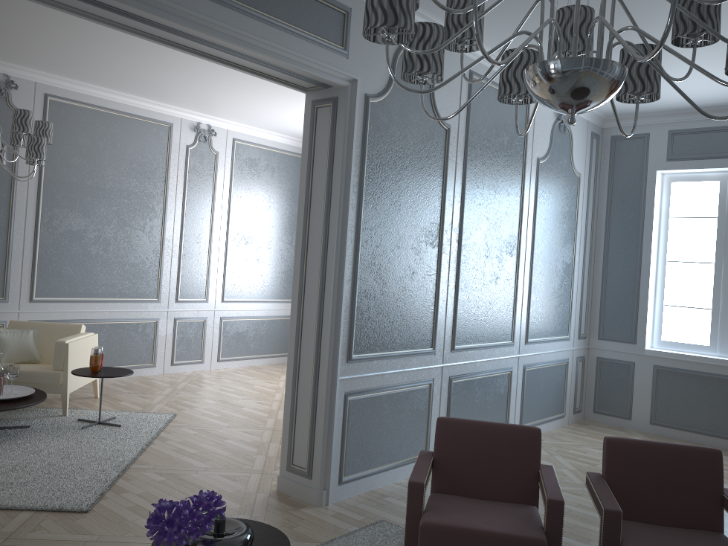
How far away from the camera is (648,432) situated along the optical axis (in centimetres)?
565

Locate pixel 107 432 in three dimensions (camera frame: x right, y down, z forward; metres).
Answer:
(-1.75, 1.09, 4.52)

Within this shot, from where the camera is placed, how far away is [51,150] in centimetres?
586

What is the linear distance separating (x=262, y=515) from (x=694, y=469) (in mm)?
1977

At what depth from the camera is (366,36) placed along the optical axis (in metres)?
1.52

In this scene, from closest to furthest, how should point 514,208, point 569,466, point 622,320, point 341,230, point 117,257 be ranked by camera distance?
point 341,230, point 569,466, point 514,208, point 622,320, point 117,257

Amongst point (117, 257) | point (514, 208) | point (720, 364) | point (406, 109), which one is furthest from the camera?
point (117, 257)

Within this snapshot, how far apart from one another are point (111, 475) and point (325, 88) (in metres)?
2.42

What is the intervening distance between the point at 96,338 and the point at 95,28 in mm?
2479

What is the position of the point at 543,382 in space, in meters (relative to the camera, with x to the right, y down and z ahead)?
(1.45, 0.89, 5.34)

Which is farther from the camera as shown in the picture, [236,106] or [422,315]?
[236,106]

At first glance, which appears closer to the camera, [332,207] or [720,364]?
[332,207]

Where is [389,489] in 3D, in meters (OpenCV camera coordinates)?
(0.14, 1.23, 3.79)

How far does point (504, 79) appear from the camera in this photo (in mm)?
1931

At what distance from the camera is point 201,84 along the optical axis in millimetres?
5738

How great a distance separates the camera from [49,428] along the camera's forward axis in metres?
4.51

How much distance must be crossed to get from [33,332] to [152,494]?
8.34ft

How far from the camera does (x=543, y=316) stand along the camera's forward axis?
5.27 metres

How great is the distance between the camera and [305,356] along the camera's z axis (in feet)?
11.6

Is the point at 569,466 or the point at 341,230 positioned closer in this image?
the point at 341,230

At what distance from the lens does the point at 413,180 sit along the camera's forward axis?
12.7 ft

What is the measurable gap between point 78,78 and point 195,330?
278cm

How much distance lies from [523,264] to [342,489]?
2284 millimetres
